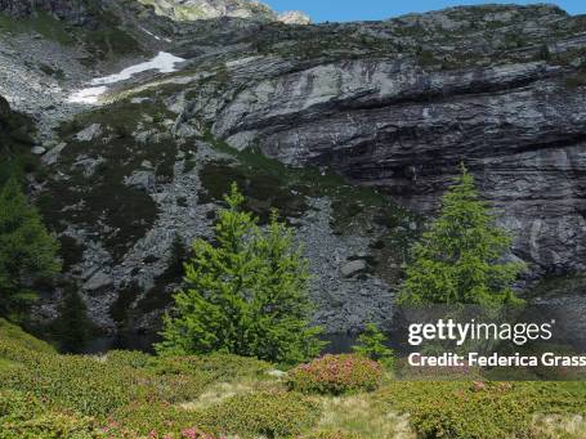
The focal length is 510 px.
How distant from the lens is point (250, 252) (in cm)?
2538

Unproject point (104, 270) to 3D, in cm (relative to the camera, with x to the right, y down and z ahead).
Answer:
(-1959, 544, 5399)

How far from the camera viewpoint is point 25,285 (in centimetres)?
4837

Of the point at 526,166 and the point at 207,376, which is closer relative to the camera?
the point at 207,376

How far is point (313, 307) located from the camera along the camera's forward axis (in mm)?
27047

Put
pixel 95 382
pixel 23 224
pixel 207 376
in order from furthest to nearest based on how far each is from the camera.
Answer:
pixel 23 224 > pixel 207 376 > pixel 95 382

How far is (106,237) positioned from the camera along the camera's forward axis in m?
59.1

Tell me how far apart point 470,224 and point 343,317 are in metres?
26.3

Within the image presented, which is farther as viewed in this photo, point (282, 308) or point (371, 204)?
point (371, 204)

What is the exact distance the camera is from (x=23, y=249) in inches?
1560

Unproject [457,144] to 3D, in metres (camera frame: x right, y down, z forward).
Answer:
(25.36, -11.44, 77.06)

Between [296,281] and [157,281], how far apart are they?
99.8 ft

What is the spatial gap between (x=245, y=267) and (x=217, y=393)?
8.32m

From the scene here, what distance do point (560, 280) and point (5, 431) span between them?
6635cm

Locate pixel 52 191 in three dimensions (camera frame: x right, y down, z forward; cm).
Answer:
(-3026, -348, 6599)

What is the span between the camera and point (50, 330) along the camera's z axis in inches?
1563

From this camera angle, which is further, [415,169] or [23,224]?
[415,169]

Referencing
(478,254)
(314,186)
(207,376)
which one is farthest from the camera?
(314,186)

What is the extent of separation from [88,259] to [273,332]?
38.0 metres

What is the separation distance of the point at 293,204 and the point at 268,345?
154ft

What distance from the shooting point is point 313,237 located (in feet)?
206

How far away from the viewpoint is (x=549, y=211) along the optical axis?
69.2 m

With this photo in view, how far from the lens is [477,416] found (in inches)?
490
